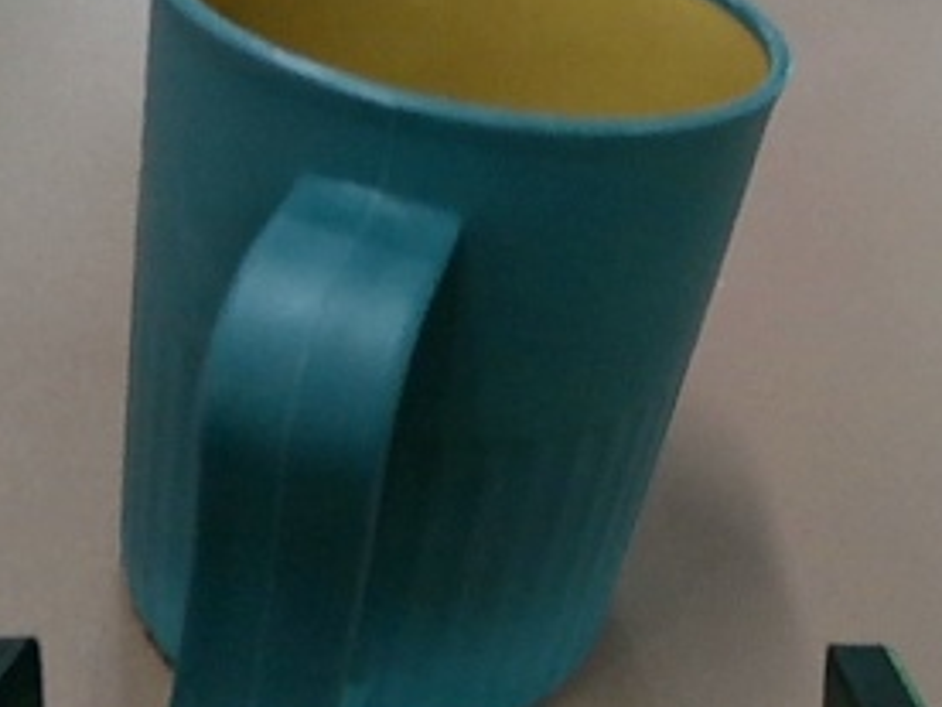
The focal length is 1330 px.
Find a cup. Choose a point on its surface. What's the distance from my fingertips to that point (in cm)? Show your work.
Where the fingertips would meet: at (439, 665), depth ≈ 16.4 cm
Cup: at (455, 131), depth ≈ 13.0 cm
Ahead = object depth - fingertip depth = 13.0 - 16.4 = -3.4 cm
Right of the fingertips ≈ 0.4 cm
Down from the fingertips ≈ -6.6 cm
Distance = √(ahead² + right² + down²) = √((-3.4)² + 0.4² + (-6.6)²) = 7.4 cm
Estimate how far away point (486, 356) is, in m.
0.143
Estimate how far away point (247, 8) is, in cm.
18.2
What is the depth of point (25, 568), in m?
0.190
